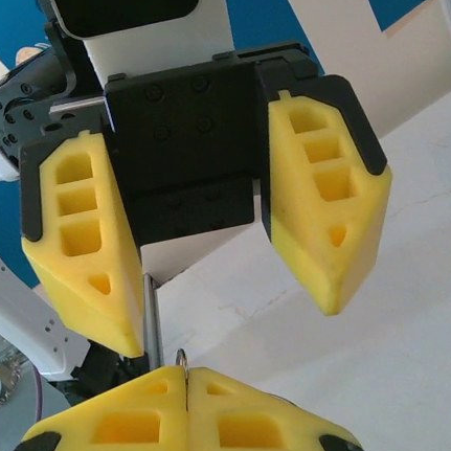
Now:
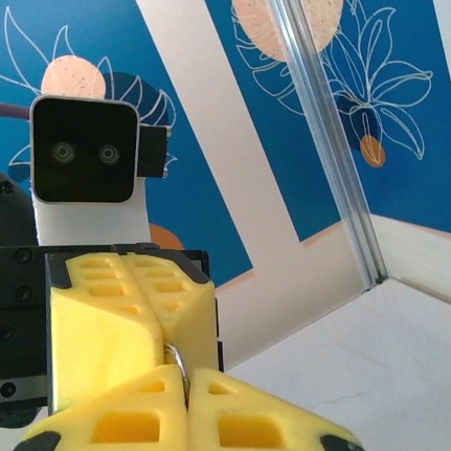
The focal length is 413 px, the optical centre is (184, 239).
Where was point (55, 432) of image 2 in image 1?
on the gripper
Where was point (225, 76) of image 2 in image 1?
out of view
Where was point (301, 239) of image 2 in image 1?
[384, 27]
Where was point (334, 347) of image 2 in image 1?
[425, 147]
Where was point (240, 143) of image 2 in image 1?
out of view
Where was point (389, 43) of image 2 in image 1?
out of view
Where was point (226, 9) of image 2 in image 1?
out of view
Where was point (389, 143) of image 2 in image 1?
out of view
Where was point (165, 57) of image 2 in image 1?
out of view
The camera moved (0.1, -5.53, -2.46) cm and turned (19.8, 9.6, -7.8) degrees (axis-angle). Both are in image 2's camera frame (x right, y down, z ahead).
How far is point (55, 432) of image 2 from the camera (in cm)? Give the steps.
Same point in image 1: it moves with the camera, so can't triangulate
Depth ≈ 6.3 cm
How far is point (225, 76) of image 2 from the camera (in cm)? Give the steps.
Same point in image 1: out of view, so can't triangulate
Depth ≈ 71.9 cm
